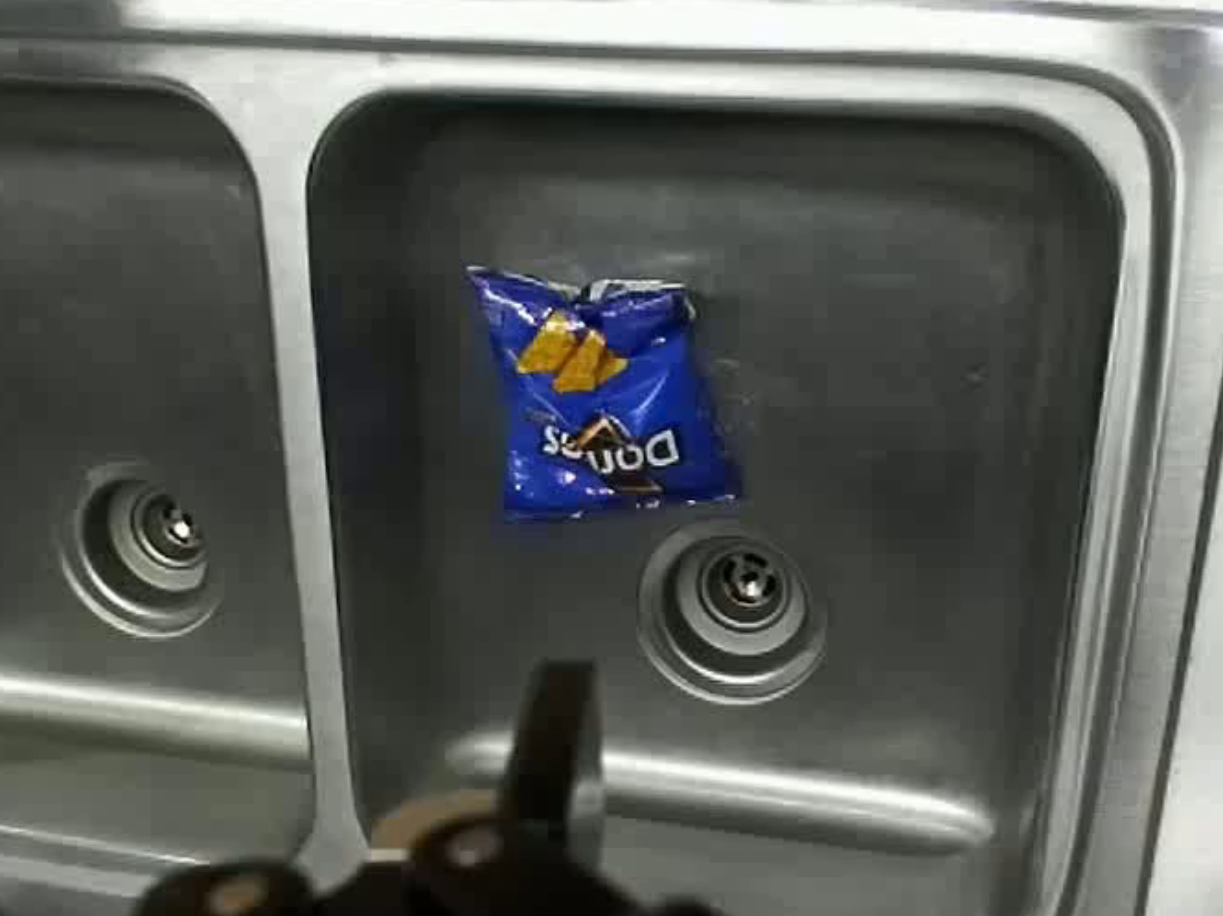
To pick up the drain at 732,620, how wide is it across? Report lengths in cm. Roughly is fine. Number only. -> 11
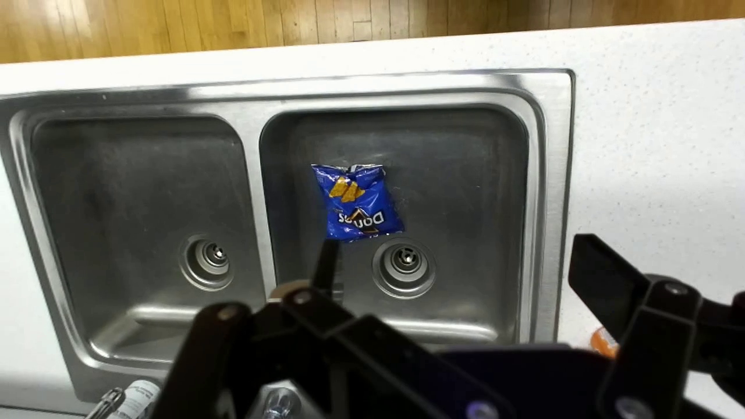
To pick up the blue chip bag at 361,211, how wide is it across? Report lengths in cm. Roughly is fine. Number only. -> 10
